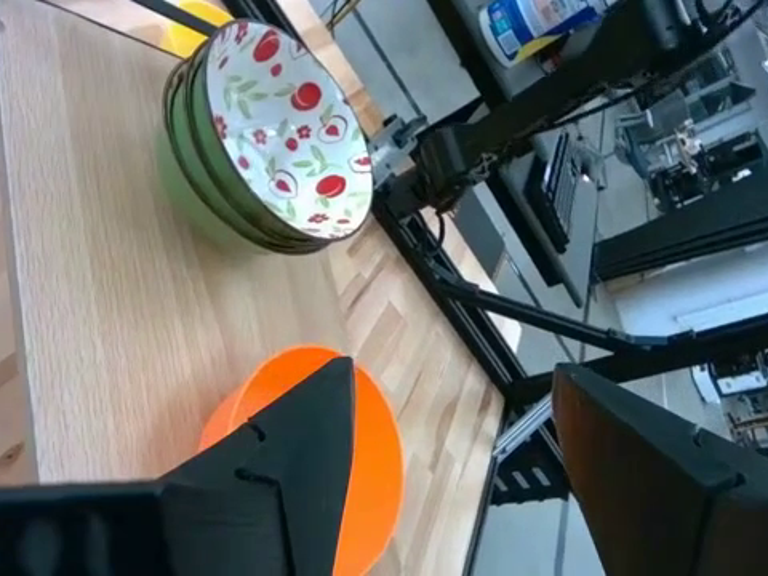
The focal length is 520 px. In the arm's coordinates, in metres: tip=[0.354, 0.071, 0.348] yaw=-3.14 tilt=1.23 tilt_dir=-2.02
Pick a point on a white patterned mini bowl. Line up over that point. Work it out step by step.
White patterned mini bowl: at (290, 135)
Going straight down, the gripper lands at: (60, 531)
Offset right in the image ≈ 0.015 m
Offset up in the image ≈ 0.217 m
Image right, in the arm's axes = (cos(yaw), sin(yaw)) = (cos(-3.14), sin(-3.14)) = (-1.000, -0.002)
Image up, in the arm's axes = (-sin(yaw), cos(yaw)) = (0.002, -1.000)
Move = offset right * image right + offset up * image up = 0.015 * (-1.000, -0.002) + 0.217 * (0.002, -1.000) = (-0.015, -0.217) m
Target = tip + move = (0.354, 0.071) + (-0.015, -0.217) = (0.339, -0.146) m
Length of the move = sqrt((-0.015)^2 + (-0.217)^2) = 0.218 m
Lined up before the move (within 0.02 m)? 0.218 >= 0.02, so no
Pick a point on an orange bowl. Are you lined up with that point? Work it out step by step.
Orange bowl: at (372, 495)
Going straight down, the gripper lands at: (60, 531)
Offset right in the image ≈ 0.146 m
Offset up in the image ≈ 0.043 m
Image right, in the arm's axes = (cos(yaw), sin(yaw)) = (cos(-3.14), sin(-3.14)) = (-1.000, -0.002)
Image up, in the arm's axes = (-sin(yaw), cos(yaw)) = (0.002, -1.000)
Move = offset right * image right + offset up * image up = 0.146 * (-1.000, -0.002) + 0.043 * (0.002, -1.000) = (-0.146, -0.043) m
Target = tip + move = (0.354, 0.071) + (-0.146, -0.043) = (0.208, 0.028) m
Length of the move = sqrt((-0.146)^2 + (-0.043)^2) = 0.152 m
Lined up (within 0.02 m)? 0.152 >= 0.02, so no
